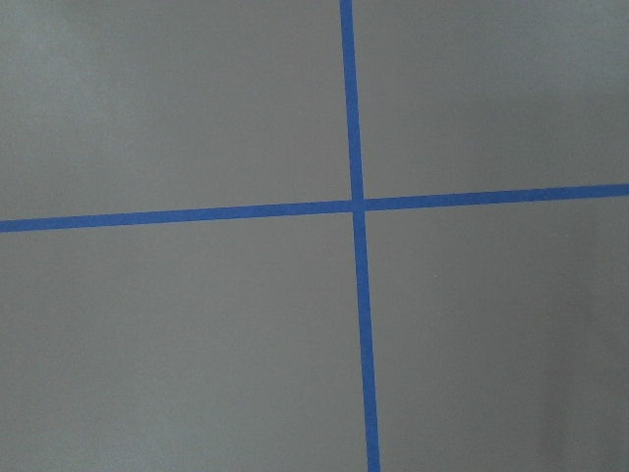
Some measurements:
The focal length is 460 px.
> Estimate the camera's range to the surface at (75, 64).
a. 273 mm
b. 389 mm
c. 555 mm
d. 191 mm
b. 389 mm
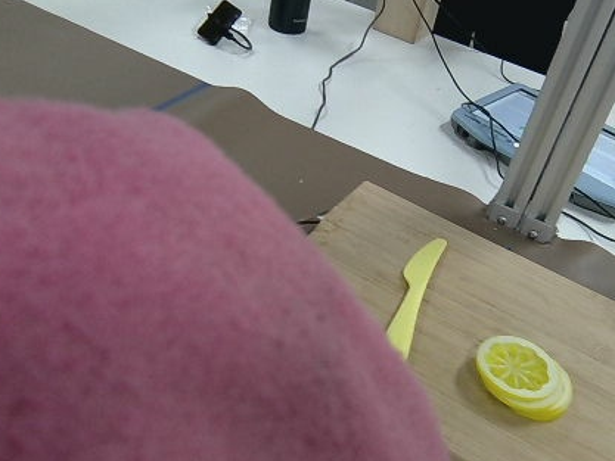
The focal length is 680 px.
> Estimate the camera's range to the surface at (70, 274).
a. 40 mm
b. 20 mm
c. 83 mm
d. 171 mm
c. 83 mm
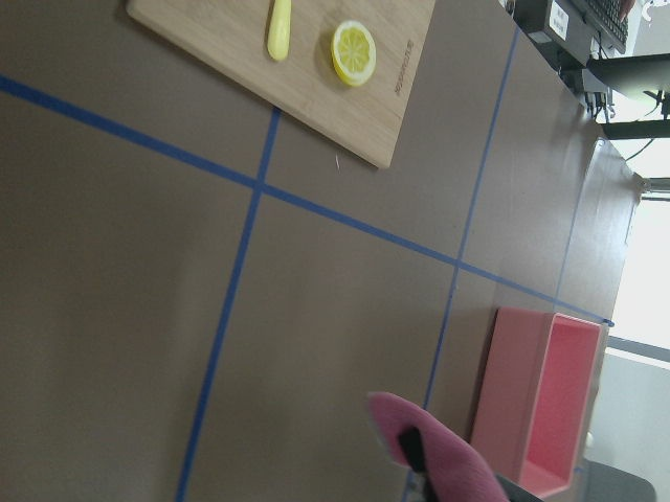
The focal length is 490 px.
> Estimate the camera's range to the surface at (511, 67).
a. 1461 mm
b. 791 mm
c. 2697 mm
b. 791 mm
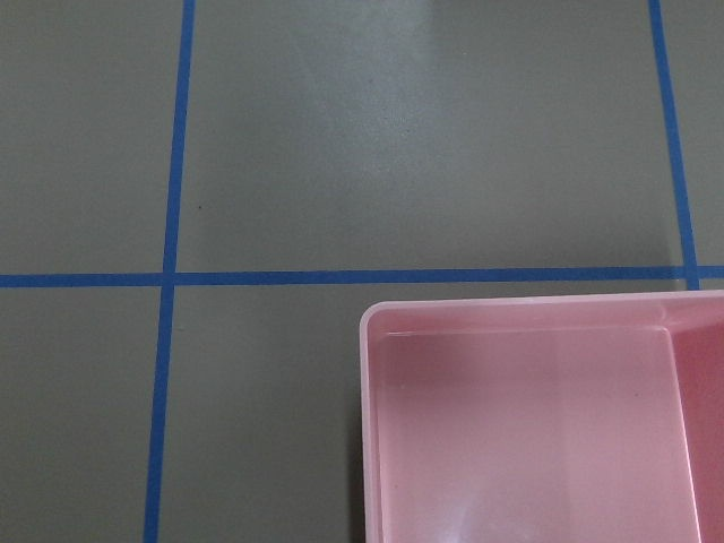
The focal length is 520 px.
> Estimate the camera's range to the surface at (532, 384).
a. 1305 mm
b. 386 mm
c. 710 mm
b. 386 mm
